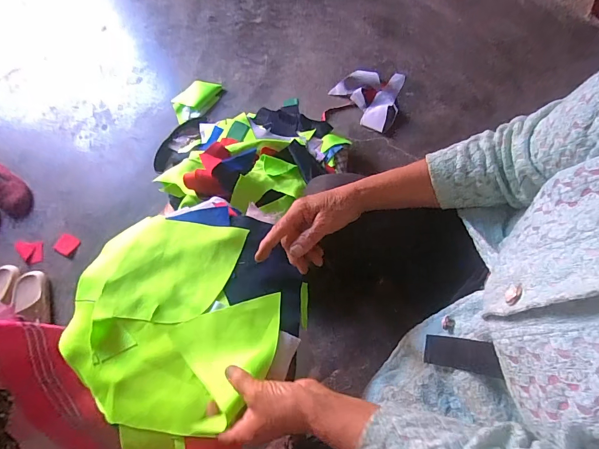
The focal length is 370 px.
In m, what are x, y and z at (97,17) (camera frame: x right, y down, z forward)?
(-0.771, -0.795, 1.476)

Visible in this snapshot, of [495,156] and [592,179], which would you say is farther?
[495,156]

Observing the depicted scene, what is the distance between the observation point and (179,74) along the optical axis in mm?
1321

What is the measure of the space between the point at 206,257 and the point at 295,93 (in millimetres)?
861

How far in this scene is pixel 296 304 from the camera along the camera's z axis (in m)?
0.503

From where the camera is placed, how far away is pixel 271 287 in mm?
505

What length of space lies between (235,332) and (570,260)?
14.80 inches

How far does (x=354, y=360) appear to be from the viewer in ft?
2.780

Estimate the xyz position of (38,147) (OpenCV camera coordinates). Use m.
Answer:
(-0.838, -0.248, 1.254)

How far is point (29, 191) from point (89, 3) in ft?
2.836

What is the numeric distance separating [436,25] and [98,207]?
1.239 m

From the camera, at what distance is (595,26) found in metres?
1.035

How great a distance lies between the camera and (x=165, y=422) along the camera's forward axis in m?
0.446

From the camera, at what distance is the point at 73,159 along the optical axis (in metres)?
1.225

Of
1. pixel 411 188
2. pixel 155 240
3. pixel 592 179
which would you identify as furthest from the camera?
pixel 155 240

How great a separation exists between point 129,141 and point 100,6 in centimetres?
69.4

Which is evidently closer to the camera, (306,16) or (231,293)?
(231,293)

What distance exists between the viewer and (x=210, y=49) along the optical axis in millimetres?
1355

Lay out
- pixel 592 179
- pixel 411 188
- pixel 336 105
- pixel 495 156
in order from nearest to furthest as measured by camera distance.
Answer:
pixel 592 179 < pixel 495 156 < pixel 411 188 < pixel 336 105

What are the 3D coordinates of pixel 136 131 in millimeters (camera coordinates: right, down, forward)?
(-525, -303, 1240)

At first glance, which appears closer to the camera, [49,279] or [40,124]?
[49,279]

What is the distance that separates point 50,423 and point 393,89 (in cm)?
112.8

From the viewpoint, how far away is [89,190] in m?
1.185
